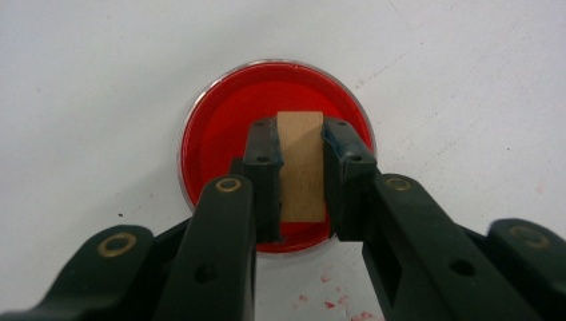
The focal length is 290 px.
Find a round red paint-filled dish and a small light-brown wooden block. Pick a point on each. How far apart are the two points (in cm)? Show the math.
Round red paint-filled dish: pixel (267, 87), depth ≈ 12.1 cm
Small light-brown wooden block: pixel (299, 123), depth ≈ 10.2 cm
Difference across the image ≈ 2.1 cm
Depth difference = 12.1 − 10.2 = 1.9 cm
Total distance = √(difference across the image² + depth difference²) = √(2.1² + 1.9²) = 2.8 cm
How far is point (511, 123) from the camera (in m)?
0.13
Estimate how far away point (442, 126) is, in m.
0.13
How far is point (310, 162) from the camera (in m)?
0.10
